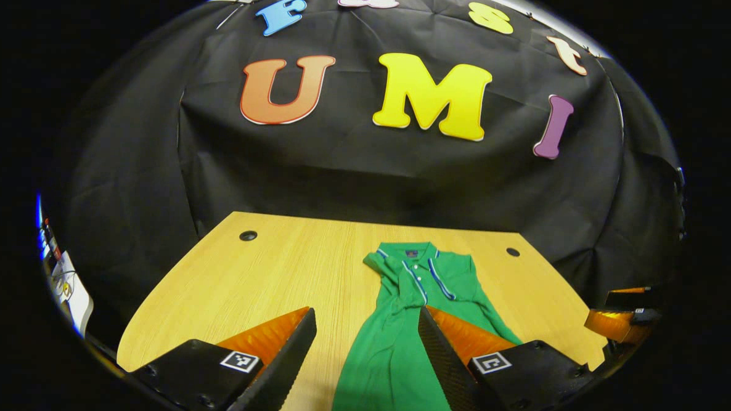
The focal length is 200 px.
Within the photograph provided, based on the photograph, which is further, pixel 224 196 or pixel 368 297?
pixel 224 196

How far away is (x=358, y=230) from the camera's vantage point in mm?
537

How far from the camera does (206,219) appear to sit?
1.984ft

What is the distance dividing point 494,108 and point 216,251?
2.810 feet

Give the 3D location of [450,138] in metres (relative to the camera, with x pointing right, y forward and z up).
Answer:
(0.235, 0.488, 0.215)

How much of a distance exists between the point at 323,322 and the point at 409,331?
0.452 ft

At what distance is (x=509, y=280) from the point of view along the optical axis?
35.7 cm

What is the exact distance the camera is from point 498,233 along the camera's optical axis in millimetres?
587

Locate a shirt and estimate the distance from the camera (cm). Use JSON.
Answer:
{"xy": [407, 334], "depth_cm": 24.0}

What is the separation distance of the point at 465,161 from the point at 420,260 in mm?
348

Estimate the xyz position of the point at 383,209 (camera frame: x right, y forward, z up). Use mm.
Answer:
(55, 596, -15)

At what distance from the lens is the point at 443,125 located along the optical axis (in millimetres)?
468

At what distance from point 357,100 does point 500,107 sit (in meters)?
0.42

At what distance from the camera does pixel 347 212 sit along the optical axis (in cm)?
60.3

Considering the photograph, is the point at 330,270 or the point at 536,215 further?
the point at 536,215

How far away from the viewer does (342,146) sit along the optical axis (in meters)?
0.52

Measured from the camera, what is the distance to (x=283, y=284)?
32.1 centimetres
